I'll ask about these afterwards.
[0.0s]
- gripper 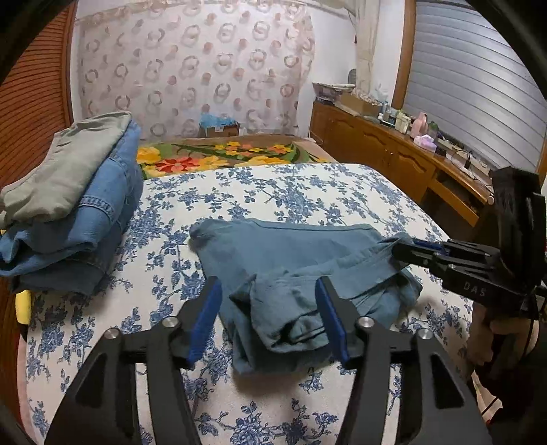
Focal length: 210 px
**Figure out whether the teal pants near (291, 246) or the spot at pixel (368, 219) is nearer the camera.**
Pretty sure it's the teal pants near (291, 246).

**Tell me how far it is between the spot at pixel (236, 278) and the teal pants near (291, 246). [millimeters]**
Around 83 mm.

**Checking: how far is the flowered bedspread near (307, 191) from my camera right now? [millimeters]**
About 381 mm.

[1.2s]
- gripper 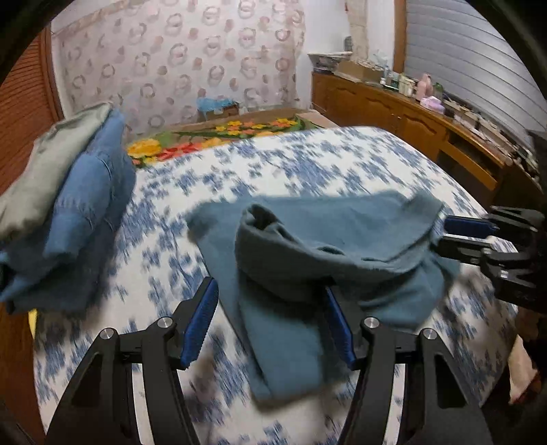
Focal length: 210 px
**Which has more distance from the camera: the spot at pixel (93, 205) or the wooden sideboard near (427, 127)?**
The wooden sideboard near (427, 127) is the more distant one.

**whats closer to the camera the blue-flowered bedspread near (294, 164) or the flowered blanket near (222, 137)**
Closer: the blue-flowered bedspread

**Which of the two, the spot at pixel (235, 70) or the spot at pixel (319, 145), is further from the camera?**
The spot at pixel (235, 70) is deeper.

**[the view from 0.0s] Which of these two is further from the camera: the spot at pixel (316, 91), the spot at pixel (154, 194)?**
The spot at pixel (316, 91) is the more distant one.

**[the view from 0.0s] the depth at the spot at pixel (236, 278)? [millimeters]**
203 mm from the camera.

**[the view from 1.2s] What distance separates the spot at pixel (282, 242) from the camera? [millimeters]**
Around 107 mm.

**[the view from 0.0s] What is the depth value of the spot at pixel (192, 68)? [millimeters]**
Its depth is about 1502 mm.

